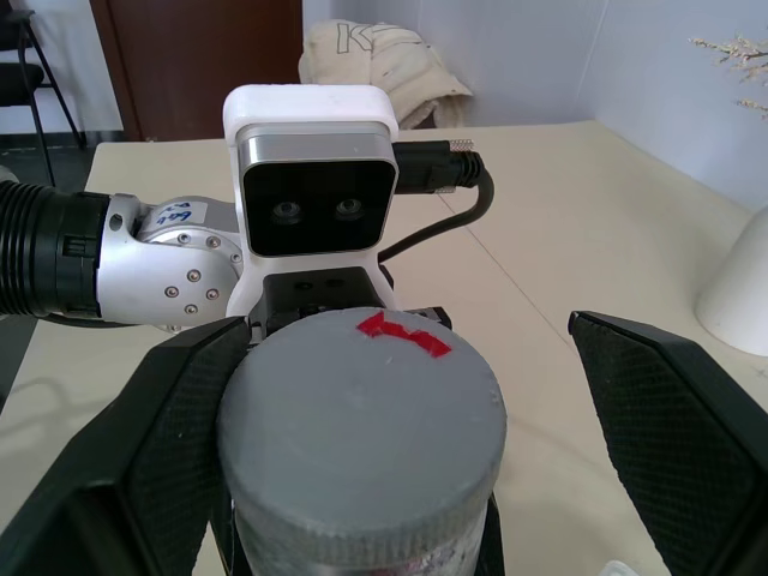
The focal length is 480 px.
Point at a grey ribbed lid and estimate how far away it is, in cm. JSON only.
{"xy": [361, 443], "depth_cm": 7.1}
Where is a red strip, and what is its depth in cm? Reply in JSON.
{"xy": [375, 327], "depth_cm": 9.1}
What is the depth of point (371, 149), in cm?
12.1
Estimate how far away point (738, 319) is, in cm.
38.8
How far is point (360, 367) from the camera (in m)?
0.083
